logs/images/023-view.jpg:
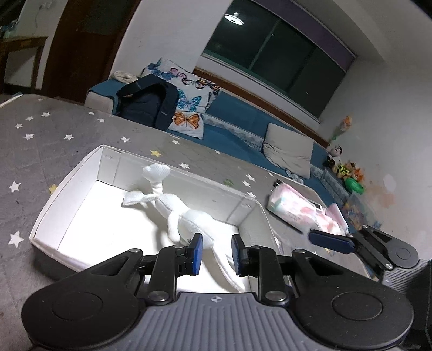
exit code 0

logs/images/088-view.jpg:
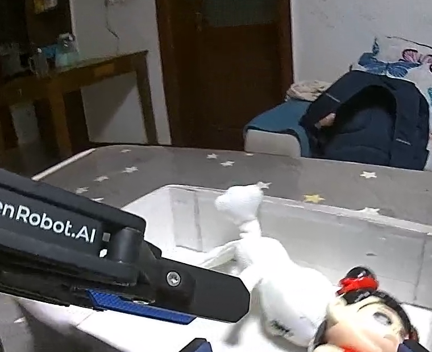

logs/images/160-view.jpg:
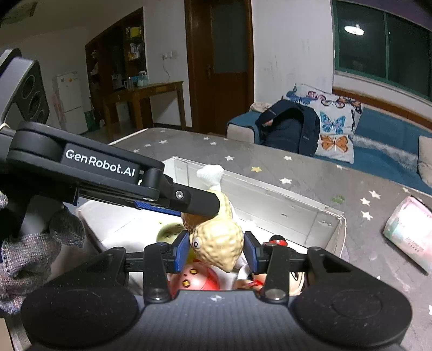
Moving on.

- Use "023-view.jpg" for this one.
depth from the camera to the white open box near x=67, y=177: 7.1 inches
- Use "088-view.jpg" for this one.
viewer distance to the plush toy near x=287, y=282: 10.4 inches
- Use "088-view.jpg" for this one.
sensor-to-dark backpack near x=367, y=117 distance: 49.7 inches
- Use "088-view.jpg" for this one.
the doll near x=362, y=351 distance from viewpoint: 7.6 inches
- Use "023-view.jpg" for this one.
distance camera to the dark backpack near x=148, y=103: 43.7 inches
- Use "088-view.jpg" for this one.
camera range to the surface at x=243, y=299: 6.4 inches
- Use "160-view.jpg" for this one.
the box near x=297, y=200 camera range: 8.9 inches
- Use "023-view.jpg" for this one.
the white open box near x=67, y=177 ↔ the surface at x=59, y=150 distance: 7.1 inches
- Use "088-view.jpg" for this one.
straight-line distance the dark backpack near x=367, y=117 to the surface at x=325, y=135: 5.8 inches
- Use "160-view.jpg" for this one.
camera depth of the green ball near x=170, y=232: 8.3 inches
